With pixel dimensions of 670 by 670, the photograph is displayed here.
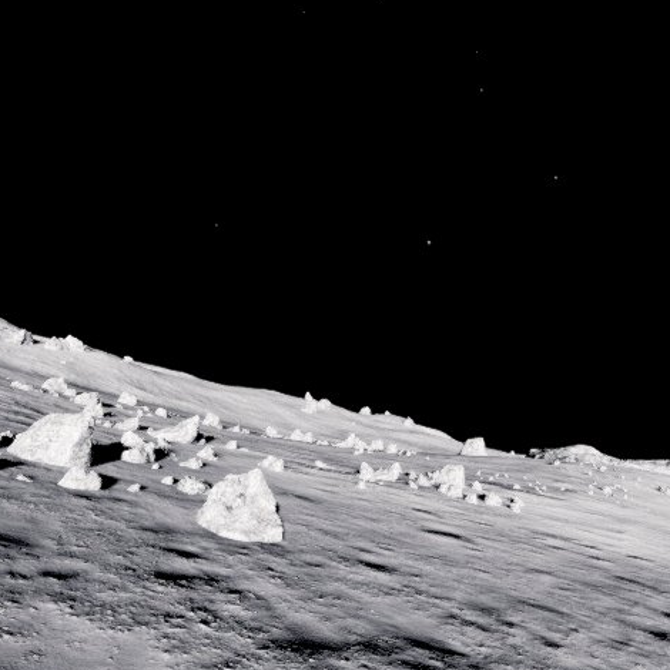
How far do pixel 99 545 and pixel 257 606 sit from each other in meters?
2.66

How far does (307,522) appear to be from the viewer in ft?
37.4

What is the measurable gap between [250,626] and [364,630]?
5.10 feet

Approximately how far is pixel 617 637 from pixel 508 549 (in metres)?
5.59

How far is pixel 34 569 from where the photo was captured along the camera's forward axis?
18.6 ft

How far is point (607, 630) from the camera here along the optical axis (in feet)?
26.0

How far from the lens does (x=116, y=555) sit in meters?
6.68

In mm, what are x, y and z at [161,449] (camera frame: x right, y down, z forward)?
(-6179, 4263, 17043)

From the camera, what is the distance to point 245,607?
5837mm

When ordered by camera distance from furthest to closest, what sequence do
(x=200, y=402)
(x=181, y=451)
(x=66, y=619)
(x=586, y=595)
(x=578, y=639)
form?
(x=200, y=402)
(x=181, y=451)
(x=586, y=595)
(x=578, y=639)
(x=66, y=619)

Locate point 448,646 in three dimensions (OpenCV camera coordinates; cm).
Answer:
(156, 426, 595)

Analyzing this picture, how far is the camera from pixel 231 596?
6.09 meters

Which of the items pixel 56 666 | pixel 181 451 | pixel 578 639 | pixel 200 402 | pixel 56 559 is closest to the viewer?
pixel 56 666

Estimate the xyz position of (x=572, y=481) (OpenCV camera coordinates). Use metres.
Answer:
(19.46, 12.10, 35.27)

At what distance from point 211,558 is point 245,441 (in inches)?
880

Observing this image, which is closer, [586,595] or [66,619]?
[66,619]

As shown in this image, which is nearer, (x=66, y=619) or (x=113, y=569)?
(x=66, y=619)

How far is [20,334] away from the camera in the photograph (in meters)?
76.6

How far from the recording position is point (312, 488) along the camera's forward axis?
55.3 ft

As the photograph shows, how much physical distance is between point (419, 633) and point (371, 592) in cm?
137

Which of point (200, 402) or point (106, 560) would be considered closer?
point (106, 560)

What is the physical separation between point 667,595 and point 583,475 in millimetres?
30476

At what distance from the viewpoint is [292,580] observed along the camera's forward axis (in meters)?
7.17
